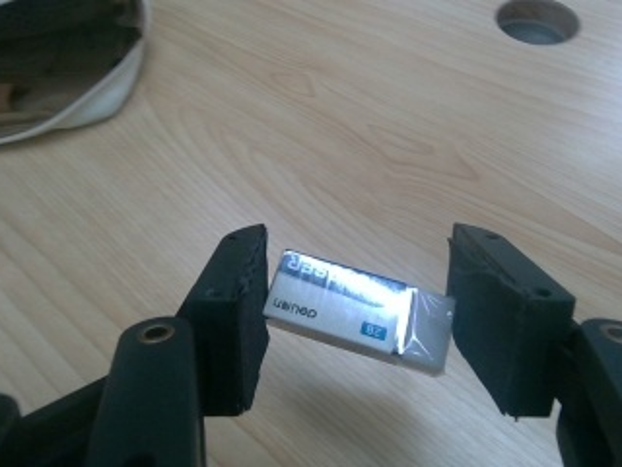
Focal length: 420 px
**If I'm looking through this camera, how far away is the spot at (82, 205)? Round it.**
0.21 meters

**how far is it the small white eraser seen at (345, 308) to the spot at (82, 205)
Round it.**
0.17 meters

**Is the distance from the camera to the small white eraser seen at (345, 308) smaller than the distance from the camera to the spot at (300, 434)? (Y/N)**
Y

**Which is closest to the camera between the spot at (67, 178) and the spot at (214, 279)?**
the spot at (214, 279)

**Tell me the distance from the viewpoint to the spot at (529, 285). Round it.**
0.07 meters

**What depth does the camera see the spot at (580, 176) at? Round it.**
0.19 meters

